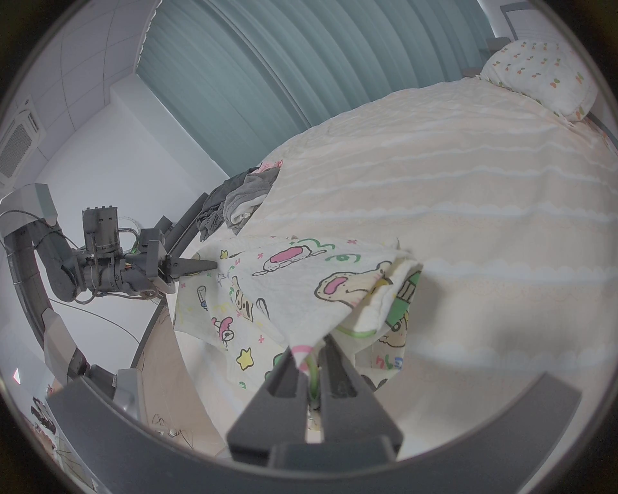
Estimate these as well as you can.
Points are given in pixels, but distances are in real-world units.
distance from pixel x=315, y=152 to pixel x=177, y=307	60.9 centimeters.
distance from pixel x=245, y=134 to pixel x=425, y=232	215.7 centimeters.
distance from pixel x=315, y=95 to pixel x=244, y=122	87.4 centimeters.
